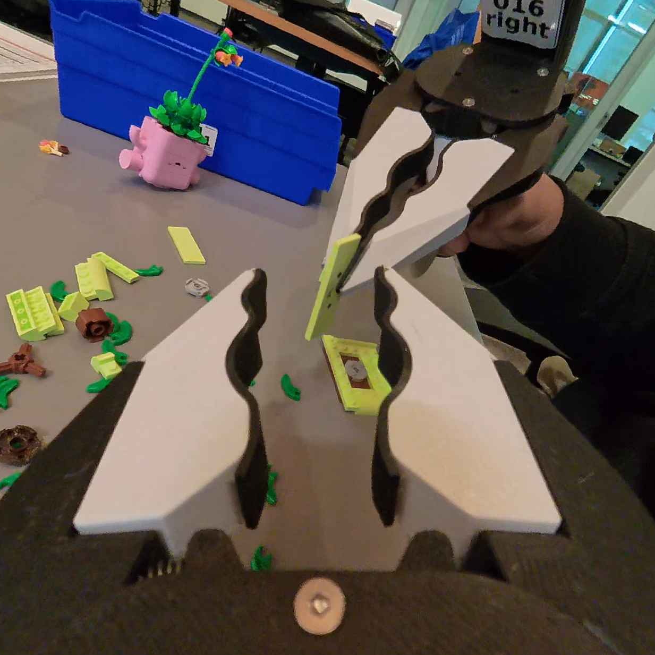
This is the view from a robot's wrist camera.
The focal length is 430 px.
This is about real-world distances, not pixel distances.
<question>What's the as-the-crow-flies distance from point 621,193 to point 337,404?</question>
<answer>330.9 centimetres</answer>
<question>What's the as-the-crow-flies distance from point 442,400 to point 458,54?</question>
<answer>21.3 centimetres</answer>
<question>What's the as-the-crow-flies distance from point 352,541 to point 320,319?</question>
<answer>10.4 centimetres</answer>
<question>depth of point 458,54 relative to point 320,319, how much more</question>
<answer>3.5 centimetres</answer>
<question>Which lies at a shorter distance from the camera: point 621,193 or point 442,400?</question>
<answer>Point 442,400</answer>
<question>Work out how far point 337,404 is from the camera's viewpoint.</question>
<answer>26.2 centimetres</answer>
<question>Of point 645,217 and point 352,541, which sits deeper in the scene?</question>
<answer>Point 645,217</answer>
